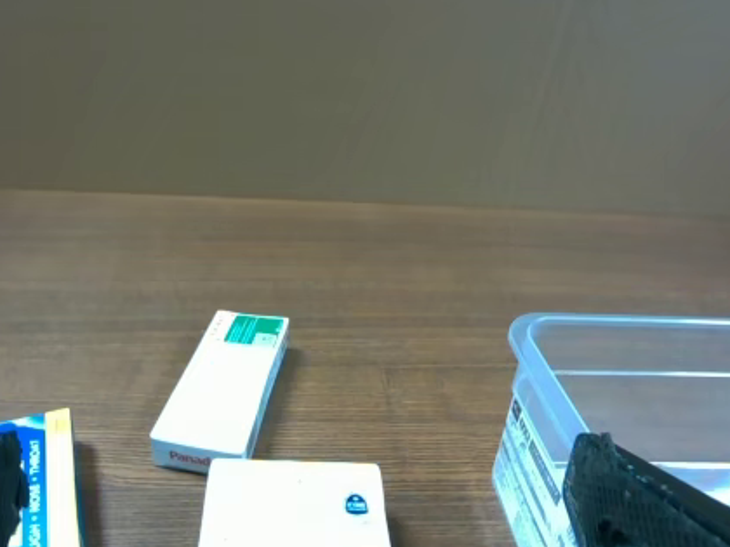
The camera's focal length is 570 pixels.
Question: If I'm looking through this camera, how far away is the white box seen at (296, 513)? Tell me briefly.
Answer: Estimated at 0.240 m.

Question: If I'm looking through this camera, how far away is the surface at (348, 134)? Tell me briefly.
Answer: Estimated at 0.587 m.

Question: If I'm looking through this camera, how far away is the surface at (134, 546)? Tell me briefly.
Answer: Estimated at 0.253 m.

